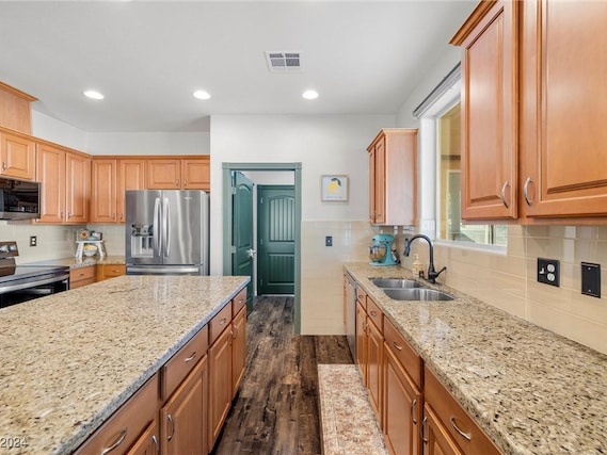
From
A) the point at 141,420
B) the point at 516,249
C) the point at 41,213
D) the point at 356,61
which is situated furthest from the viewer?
the point at 41,213

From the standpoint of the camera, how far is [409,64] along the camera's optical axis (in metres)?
2.40

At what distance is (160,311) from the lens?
1440 mm

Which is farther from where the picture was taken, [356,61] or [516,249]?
[356,61]

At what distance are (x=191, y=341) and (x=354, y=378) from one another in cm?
163

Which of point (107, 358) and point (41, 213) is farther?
point (41, 213)

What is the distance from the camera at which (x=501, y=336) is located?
1.14m

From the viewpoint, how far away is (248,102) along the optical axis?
318 centimetres

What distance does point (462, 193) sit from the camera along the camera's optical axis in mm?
1346

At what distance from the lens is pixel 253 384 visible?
2.48m

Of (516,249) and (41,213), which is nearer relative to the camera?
(516,249)

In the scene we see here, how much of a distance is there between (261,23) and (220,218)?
2.17 metres

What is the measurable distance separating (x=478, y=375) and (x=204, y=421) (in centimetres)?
127

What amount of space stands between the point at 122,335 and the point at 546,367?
1.44m

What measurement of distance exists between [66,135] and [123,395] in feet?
14.4

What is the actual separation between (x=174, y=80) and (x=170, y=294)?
200 centimetres

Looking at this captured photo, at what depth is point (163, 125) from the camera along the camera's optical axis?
3.89 metres

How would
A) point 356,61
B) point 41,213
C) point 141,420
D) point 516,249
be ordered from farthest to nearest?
point 41,213 → point 356,61 → point 516,249 → point 141,420

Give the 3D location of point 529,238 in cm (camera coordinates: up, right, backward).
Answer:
(-5, 102, -132)

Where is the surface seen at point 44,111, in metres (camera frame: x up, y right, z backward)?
(1.36, -3.03, -3.50)

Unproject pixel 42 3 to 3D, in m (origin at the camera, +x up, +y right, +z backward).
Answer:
(1.35, -1.57, -1.80)

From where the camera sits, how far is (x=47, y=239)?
3.67 meters

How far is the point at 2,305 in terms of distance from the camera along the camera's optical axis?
248 centimetres
